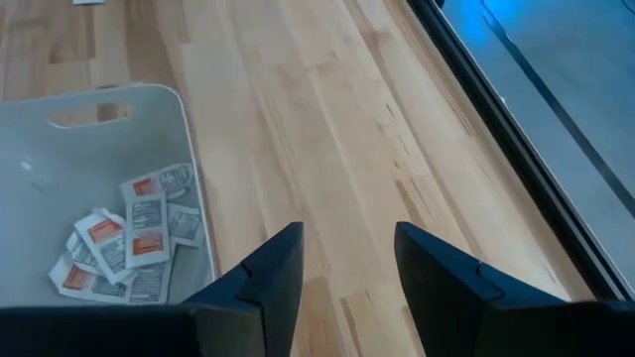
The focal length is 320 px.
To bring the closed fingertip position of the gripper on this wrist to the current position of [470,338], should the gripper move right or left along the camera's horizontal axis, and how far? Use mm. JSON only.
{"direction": "right", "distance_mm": 18}

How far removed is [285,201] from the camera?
30.1cm

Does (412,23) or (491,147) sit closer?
(491,147)

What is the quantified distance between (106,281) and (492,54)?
2051mm

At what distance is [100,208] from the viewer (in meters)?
0.27

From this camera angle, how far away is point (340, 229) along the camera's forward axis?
29.5cm

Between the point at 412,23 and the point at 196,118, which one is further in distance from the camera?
the point at 412,23

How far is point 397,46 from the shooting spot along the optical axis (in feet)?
1.37

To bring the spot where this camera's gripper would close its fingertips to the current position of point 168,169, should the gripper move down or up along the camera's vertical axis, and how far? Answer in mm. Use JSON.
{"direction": "up", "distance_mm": 27}

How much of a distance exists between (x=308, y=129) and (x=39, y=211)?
9.63 inches

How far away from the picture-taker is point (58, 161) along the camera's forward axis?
268 mm

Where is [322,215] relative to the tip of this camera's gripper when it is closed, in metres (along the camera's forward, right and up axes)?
(0.190, -0.011, -0.017)

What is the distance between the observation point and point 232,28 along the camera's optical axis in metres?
0.39

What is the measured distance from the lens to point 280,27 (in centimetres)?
40.5

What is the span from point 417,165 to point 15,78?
41.8 cm

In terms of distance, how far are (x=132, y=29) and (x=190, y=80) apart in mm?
106

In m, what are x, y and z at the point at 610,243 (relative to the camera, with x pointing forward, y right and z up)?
(1.328, 1.198, -0.275)

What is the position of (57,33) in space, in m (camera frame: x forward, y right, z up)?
(0.353, -0.296, 0.160)

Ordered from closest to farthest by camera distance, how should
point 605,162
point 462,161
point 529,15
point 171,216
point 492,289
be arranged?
1. point 492,289
2. point 171,216
3. point 462,161
4. point 605,162
5. point 529,15

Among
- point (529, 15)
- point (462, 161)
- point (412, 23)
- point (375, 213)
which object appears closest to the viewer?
point (375, 213)

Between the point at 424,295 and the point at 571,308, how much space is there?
0.146ft

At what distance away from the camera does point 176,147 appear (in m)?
0.29

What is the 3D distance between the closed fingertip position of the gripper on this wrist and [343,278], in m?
0.18

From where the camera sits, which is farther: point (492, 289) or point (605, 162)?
point (605, 162)

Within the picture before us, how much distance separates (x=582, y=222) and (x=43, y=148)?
48.7cm

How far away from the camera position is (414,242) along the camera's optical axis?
0.09 metres

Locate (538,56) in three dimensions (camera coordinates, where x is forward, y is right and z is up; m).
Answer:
(1.827, 1.231, 0.700)
